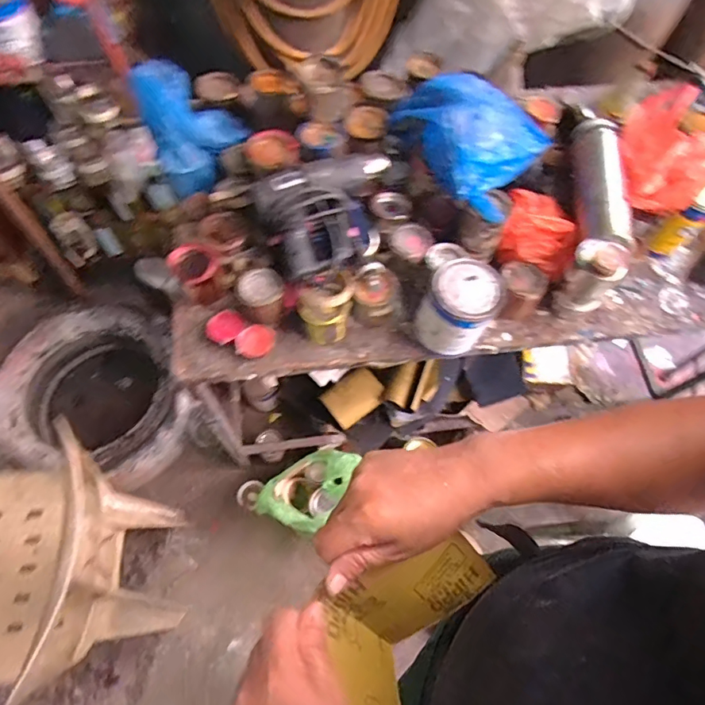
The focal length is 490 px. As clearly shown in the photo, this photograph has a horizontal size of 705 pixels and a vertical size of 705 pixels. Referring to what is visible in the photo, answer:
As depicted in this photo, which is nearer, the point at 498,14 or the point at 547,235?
the point at 547,235

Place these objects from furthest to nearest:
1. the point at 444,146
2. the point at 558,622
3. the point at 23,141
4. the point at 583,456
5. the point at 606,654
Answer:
the point at 23,141 > the point at 444,146 > the point at 583,456 > the point at 558,622 > the point at 606,654

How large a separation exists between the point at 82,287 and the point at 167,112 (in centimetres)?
85.7

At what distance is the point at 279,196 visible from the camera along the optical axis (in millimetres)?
760

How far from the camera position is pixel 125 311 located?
1429 millimetres

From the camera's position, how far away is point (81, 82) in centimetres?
116.0

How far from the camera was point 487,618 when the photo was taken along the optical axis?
39.7 cm

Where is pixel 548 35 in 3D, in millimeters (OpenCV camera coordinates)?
(413, -666, 1037)

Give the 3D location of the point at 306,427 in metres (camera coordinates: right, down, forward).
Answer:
(-0.137, 0.221, 1.452)

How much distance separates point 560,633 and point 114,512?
98.0 cm

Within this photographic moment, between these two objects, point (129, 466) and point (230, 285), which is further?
point (129, 466)

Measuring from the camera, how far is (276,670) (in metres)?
0.31

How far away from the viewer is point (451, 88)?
784mm

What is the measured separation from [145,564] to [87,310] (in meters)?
0.74

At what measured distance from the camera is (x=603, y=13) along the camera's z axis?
3.282 ft

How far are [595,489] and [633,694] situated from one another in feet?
0.48

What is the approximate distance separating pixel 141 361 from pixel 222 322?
947 mm

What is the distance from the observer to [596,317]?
86.5 centimetres

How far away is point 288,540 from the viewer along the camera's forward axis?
1.48m

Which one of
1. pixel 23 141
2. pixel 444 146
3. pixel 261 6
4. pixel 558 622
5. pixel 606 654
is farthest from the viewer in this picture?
pixel 23 141

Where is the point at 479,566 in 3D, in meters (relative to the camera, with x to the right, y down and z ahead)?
(0.111, 0.188, 0.434)

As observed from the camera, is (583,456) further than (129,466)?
No

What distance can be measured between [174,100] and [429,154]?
440mm
